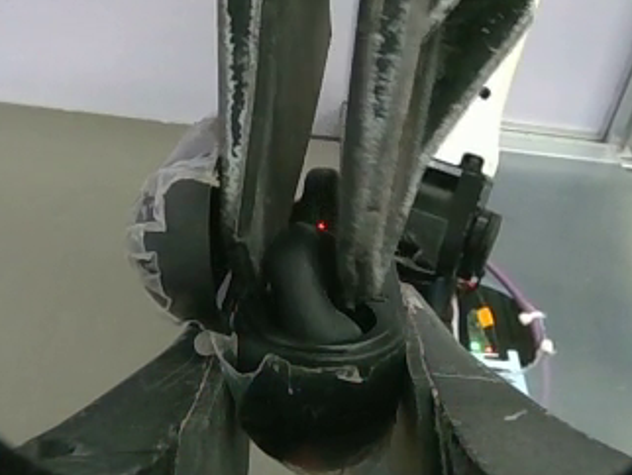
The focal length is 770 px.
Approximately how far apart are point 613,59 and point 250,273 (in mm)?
756

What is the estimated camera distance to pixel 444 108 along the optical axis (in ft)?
0.421

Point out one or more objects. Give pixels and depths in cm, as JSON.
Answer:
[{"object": "black oval charging case", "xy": [315, 401], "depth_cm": 10.4}, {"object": "tiny black hook-curved earbud", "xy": [305, 283], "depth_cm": 11.0}]

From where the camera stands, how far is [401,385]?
0.106 meters

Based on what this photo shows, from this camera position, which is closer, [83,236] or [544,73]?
[83,236]

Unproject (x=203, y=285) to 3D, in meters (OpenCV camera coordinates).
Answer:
(-0.016, 0.007, 0.108)

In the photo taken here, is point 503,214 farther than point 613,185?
No

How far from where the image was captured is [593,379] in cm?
55.3

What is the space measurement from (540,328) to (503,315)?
0.100 feet

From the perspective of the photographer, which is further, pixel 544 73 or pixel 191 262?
pixel 544 73

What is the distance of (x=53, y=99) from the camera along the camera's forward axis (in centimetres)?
80.5

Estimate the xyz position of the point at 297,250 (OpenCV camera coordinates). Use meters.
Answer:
(-0.003, 0.002, 0.112)

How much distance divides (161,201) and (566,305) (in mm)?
558

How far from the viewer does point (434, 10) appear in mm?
105

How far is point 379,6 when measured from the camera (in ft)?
0.318

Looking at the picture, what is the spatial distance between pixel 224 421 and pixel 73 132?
0.669 meters

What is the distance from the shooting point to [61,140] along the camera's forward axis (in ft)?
2.321

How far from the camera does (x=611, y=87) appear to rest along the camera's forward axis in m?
0.791
